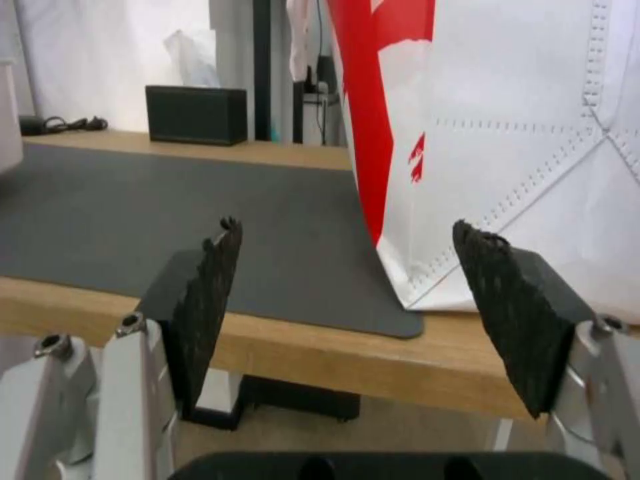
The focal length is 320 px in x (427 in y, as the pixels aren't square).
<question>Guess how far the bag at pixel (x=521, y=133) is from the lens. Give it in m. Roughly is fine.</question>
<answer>It's about 0.19 metres away.</answer>
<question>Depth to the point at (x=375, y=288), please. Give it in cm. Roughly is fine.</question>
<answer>Estimated at 26 centimetres.</answer>
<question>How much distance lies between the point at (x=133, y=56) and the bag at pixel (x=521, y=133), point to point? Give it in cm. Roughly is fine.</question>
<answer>Close to 96 centimetres.</answer>
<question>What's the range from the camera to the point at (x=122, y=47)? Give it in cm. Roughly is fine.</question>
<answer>About 85 centimetres from the camera.</answer>
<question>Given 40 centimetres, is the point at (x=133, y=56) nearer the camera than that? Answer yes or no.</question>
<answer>no</answer>
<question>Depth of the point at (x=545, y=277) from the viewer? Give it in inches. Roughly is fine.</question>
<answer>Estimated at 4 inches.</answer>
